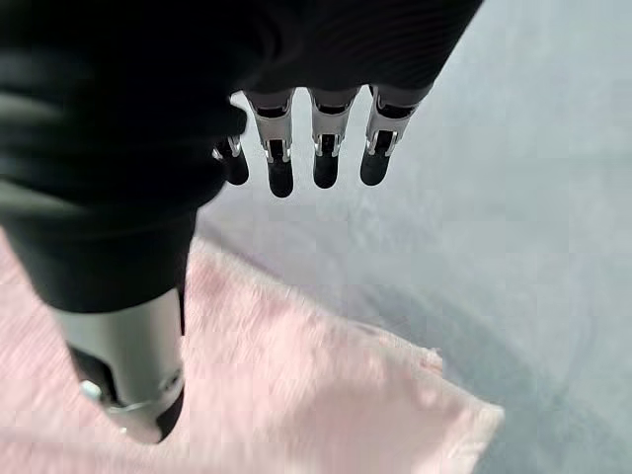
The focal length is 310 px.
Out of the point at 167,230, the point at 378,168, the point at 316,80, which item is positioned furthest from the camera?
the point at 378,168

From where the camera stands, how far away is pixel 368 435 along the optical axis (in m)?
0.203

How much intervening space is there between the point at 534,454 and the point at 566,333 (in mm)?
131

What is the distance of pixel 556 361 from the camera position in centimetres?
29.4

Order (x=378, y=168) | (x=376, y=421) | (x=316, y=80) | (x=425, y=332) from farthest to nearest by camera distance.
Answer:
(x=425, y=332) → (x=376, y=421) → (x=378, y=168) → (x=316, y=80)

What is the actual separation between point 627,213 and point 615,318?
101mm

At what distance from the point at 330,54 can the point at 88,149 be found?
0.060 metres

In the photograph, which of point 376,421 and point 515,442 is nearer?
point 376,421

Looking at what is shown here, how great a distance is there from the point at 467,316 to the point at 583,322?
12.3 centimetres

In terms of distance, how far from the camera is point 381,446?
0.204 m

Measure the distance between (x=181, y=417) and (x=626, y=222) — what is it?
395 mm

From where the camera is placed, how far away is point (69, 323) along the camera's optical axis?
2.36 inches

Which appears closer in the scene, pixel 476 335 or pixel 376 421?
pixel 376 421

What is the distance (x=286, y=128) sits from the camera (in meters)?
0.152

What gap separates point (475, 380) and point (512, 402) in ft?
0.166

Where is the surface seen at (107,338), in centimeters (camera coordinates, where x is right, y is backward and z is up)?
(-3.8, -6.1, -1.7)

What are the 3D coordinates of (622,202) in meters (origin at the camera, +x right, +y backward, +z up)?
(0.285, -0.273, 0.044)

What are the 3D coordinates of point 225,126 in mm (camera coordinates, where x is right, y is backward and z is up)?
(-15, -60, 24)

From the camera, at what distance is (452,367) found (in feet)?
0.900

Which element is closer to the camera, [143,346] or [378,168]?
[143,346]

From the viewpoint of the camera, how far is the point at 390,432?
0.205m

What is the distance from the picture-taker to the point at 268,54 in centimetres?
6.4

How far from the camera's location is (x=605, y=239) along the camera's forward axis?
0.277 metres
